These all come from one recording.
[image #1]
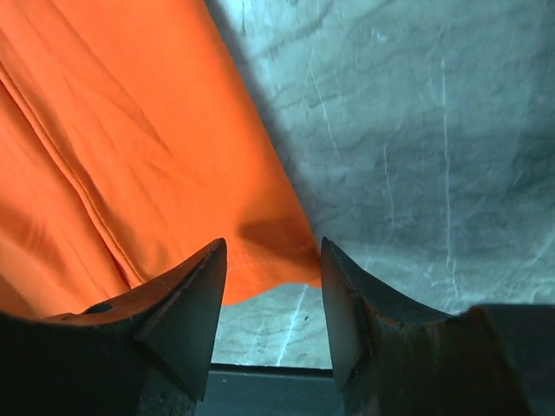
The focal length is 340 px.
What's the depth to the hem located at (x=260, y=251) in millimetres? 162 mm
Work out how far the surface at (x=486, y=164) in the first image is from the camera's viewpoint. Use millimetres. 130 mm
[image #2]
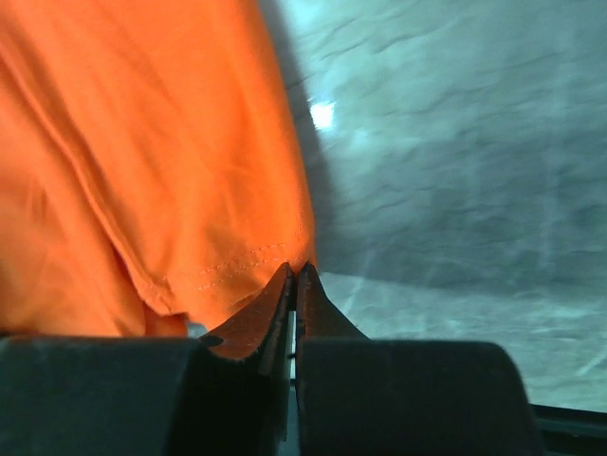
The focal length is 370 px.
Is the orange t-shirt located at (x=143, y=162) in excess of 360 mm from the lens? No
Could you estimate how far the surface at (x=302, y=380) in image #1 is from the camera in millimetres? 213 mm
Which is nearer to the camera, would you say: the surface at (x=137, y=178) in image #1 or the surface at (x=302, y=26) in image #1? The surface at (x=302, y=26) in image #1
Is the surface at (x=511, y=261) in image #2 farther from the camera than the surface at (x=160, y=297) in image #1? Yes
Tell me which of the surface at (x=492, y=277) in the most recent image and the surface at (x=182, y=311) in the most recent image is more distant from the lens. The surface at (x=182, y=311) in the most recent image
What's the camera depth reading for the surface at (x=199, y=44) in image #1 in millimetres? 121 mm
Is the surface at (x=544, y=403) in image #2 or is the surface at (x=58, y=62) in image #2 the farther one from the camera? The surface at (x=544, y=403) in image #2
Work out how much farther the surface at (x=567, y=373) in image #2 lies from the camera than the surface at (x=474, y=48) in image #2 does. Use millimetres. 54 mm
